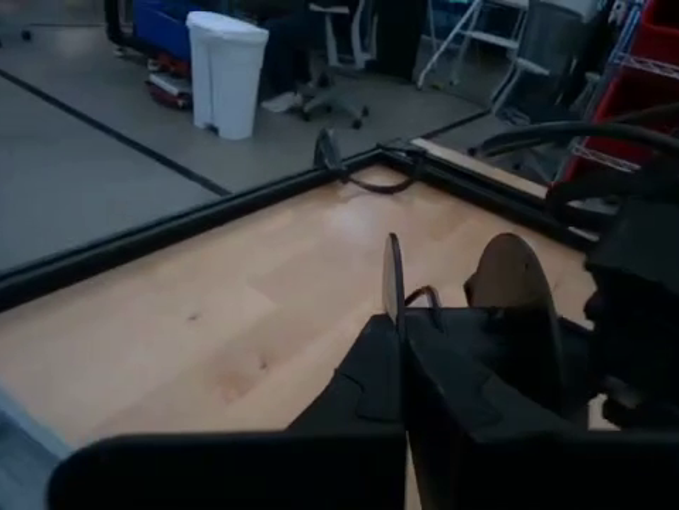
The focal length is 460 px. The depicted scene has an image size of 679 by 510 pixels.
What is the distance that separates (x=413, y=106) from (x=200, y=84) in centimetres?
193.9

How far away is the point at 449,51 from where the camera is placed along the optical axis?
491.1cm

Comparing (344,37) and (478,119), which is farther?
(478,119)

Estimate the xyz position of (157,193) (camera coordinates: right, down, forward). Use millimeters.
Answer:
(-845, -286, 2176)

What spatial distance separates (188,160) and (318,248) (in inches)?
89.06

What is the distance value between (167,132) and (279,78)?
0.956 m

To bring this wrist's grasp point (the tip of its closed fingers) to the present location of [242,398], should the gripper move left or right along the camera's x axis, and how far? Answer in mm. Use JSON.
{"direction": "left", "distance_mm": 80}

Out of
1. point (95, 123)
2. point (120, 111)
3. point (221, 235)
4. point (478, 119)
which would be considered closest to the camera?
point (221, 235)

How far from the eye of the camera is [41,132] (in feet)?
8.307

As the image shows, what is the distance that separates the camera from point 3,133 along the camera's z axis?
244.1 centimetres

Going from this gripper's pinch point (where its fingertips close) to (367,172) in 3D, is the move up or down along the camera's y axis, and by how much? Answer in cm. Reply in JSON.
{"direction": "up", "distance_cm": 13.9}

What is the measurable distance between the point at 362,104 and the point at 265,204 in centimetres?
349.8

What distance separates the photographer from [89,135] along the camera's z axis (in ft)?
8.536

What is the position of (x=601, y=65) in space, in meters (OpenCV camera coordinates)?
(1.697, -1.221, 2.863)

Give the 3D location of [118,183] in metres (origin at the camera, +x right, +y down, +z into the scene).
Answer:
(-1.043, -0.336, 2.208)

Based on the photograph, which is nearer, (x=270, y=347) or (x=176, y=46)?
(x=270, y=347)

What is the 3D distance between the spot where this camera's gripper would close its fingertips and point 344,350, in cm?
25.7

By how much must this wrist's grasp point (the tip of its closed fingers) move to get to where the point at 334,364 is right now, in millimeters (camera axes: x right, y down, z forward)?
(-19, 63, 236)

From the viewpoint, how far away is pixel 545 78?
285.5 cm

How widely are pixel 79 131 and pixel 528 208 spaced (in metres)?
2.727

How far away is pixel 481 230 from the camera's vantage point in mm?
577

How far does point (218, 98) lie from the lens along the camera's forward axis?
2780 mm

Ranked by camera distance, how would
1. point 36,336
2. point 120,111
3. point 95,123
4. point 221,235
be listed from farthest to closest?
point 120,111
point 95,123
point 221,235
point 36,336

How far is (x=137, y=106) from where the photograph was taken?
10.154 feet

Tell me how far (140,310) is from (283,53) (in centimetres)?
319.8

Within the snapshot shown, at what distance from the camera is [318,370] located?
0.338 meters

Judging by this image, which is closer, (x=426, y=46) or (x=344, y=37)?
(x=344, y=37)
